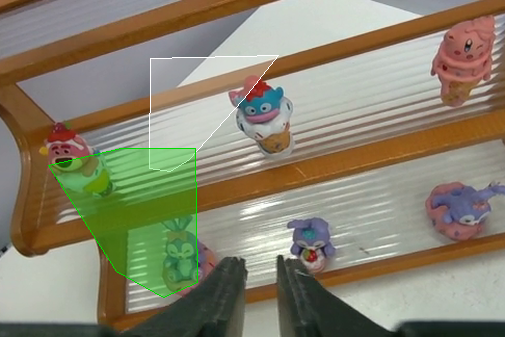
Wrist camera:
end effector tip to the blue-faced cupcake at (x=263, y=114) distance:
0.160 m
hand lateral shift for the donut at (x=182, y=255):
Left by 0.083 m
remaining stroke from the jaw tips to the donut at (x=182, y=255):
0.152 m
